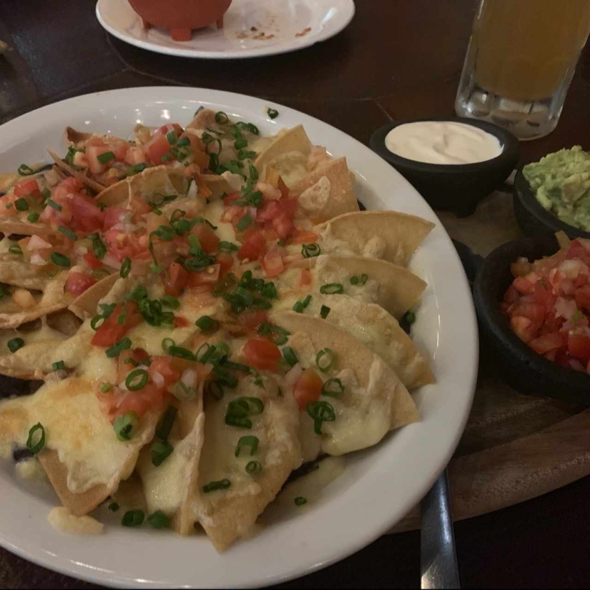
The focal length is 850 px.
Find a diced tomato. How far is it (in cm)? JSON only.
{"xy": [116, 328], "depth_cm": 44.8}
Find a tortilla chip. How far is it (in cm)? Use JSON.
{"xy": [223, 463], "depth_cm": 41.0}
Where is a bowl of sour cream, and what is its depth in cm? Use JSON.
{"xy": [450, 158], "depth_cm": 58.6}
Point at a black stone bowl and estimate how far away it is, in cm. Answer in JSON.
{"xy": [453, 176], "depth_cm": 56.0}
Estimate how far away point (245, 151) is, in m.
0.595
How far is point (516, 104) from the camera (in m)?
0.687
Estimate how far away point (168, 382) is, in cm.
42.4
